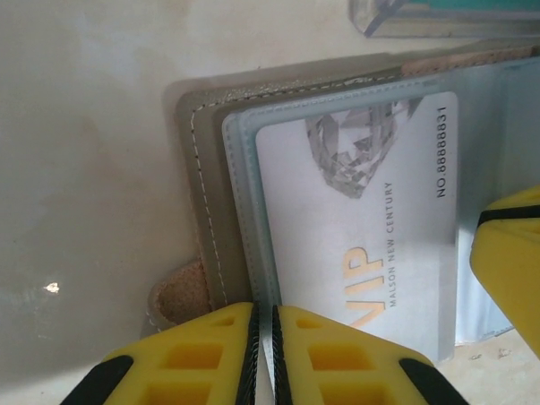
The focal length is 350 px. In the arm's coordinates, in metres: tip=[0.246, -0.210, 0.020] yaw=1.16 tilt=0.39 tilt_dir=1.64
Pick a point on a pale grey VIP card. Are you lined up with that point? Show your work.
Pale grey VIP card: at (360, 244)
Spot straight below the gripper: (264, 317)
Offset right in the image: about 0.027 m
Offset up in the image: about 0.019 m
Image right, in the arm's axes = (cos(yaw), sin(yaw)) = (cos(1.16), sin(1.16)) = (0.399, 0.917)
Image up, in the arm's axes = (-sin(yaw), cos(yaw)) = (-0.917, 0.399)
Move = offset right * image right + offset up * image up = 0.027 * (0.399, 0.917) + 0.019 * (-0.917, 0.399) = (-0.007, 0.032) m
Target = tip + move = (0.246, -0.210) + (-0.007, 0.032) = (0.239, -0.178) m
Length of the move = sqrt((-0.007)^2 + 0.032^2) = 0.033 m
Lined up (within 0.02 m)? 0.033 >= 0.02, so no
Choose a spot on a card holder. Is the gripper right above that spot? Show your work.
Card holder: at (207, 181)
Spot straight below the gripper: (264, 317)
Offset right in the image: about -0.012 m
Offset up in the image: about 0.038 m
Image right, in the arm's axes = (cos(yaw), sin(yaw)) = (cos(1.16), sin(1.16)) = (0.399, 0.917)
Image up, in the arm's axes = (-sin(yaw), cos(yaw)) = (-0.917, 0.399)
Move = offset right * image right + offset up * image up = -0.012 * (0.399, 0.917) + 0.038 * (-0.917, 0.399) = (-0.040, 0.004) m
Target = tip + move = (0.246, -0.210) + (-0.040, 0.004) = (0.206, -0.206) m
Length of the move = sqrt((-0.040)^2 + 0.004^2) = 0.040 m
Lined up (within 0.02 m)? 0.040 >= 0.02, so no
